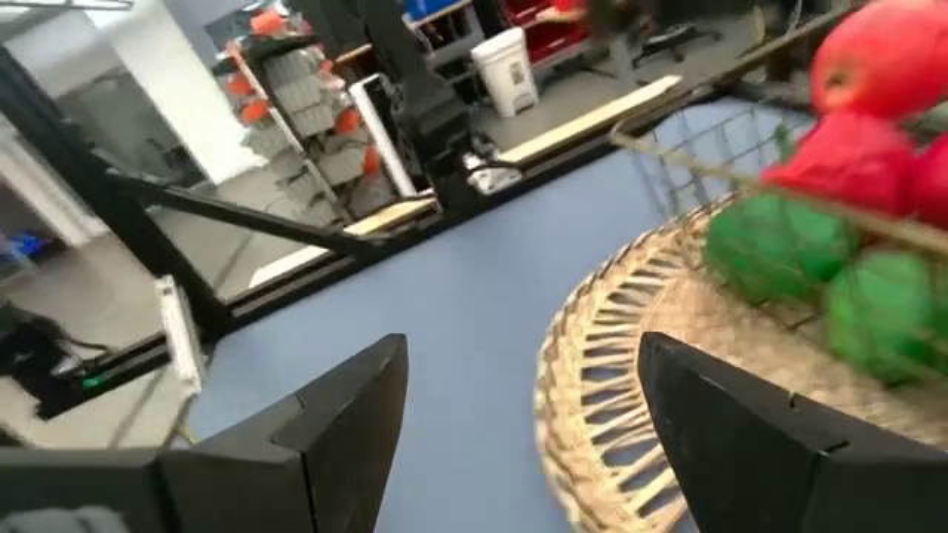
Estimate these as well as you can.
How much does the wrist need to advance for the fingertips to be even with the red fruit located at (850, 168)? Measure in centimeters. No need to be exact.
Roughly 17 cm ahead of the tips.

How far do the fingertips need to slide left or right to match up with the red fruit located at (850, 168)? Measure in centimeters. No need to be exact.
20 cm to the right, roughly.

